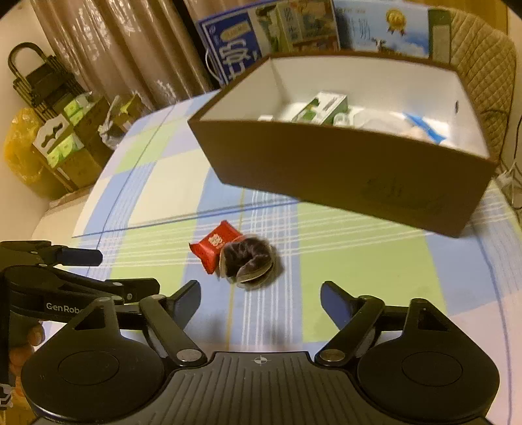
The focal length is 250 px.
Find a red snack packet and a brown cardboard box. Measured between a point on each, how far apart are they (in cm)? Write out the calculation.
Red snack packet: pixel (207, 250), depth ≈ 27.7 cm
Brown cardboard box: pixel (424, 185), depth ≈ 18.8 cm
Offset across the image ≈ 22.4 cm
Depth offset = 27.7 - 18.8 = 8.9 cm
Distance = √(offset across the image² + depth offset²) = √(22.4² + 8.9²) = 24.1 cm
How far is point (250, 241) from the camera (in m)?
0.26
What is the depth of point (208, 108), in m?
0.30
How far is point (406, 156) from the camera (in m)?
0.18
